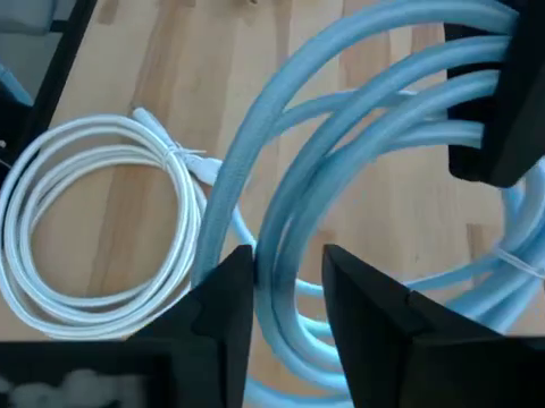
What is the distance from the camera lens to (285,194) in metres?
0.101

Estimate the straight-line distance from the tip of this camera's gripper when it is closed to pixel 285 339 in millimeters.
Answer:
24

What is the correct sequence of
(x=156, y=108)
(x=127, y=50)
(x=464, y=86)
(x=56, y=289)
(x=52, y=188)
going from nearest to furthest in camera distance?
(x=464, y=86) < (x=56, y=289) < (x=52, y=188) < (x=156, y=108) < (x=127, y=50)

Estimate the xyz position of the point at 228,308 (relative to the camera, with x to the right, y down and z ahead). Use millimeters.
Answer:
(-8, 19, 68)

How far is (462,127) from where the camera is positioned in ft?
0.327

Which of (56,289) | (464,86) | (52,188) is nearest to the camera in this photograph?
(464,86)

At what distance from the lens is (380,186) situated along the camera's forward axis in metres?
0.265

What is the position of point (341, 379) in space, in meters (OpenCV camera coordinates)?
(0.023, 0.058, 0.123)

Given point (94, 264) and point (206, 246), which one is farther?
point (94, 264)

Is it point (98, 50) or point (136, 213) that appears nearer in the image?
point (136, 213)

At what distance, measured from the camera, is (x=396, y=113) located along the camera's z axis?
9.6 centimetres

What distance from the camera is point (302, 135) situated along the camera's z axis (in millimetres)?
283

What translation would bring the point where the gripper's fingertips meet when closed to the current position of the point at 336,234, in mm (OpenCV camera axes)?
(36, 2, 142)

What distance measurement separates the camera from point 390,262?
0.800 ft

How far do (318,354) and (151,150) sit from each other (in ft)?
0.635

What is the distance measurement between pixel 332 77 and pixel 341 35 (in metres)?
0.220

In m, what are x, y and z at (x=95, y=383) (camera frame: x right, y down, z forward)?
(-0.017, 0.017, 0.035)

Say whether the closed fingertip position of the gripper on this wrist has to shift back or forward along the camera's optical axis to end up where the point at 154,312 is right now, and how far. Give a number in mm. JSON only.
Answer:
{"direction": "forward", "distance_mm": 119}

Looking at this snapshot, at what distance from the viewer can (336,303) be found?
99 mm

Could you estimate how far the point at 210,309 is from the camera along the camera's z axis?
0.067 meters

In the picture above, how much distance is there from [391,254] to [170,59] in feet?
0.784

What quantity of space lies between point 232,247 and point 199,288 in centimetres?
17.4

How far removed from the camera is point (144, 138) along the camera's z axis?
25.8cm

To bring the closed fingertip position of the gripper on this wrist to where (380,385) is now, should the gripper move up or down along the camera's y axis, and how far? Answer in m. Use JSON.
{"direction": "down", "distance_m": 0.019}

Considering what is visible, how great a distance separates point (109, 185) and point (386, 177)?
0.202 meters

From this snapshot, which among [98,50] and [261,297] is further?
[98,50]

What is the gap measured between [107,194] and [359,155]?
0.728 ft
